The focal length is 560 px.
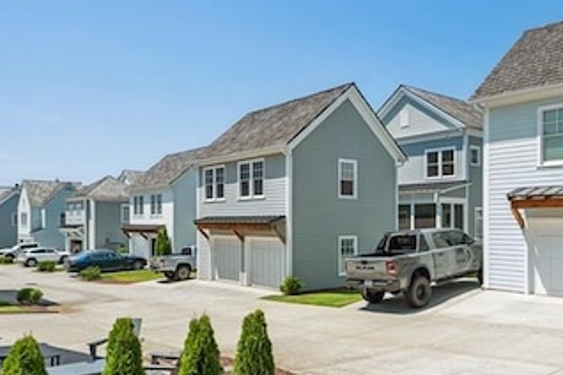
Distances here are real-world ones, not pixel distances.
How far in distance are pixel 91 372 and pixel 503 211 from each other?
14342 millimetres

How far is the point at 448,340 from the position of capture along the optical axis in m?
12.4

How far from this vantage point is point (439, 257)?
18635 mm

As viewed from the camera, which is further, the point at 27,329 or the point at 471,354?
the point at 27,329

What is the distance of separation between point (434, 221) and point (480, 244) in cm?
1002

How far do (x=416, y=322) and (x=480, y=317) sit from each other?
1915 mm

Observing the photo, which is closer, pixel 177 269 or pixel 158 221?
pixel 177 269

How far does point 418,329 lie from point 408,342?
5.24 ft

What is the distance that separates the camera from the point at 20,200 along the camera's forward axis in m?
67.4

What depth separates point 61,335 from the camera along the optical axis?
14546mm

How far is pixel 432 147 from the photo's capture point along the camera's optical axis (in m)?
31.7

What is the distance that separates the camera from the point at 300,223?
79.3 feet

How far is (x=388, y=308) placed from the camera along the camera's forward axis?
57.3 feet

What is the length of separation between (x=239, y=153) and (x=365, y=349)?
16.1 metres

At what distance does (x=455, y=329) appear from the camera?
13636 mm

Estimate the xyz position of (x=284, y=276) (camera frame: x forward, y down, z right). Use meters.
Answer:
(23.88, 3.85, 0.17)

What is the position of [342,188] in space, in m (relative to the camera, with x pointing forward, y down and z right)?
(25.86, 0.08, 2.87)

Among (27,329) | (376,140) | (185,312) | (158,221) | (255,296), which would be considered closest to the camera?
(27,329)

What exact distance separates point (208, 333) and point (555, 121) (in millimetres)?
14376

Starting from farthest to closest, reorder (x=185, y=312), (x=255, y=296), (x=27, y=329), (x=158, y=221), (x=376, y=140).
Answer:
(x=158, y=221)
(x=376, y=140)
(x=255, y=296)
(x=185, y=312)
(x=27, y=329)

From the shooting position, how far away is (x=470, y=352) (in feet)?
36.2

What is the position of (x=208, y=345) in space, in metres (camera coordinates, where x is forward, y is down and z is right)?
(7.36, 2.09, -0.95)

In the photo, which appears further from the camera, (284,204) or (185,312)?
(284,204)
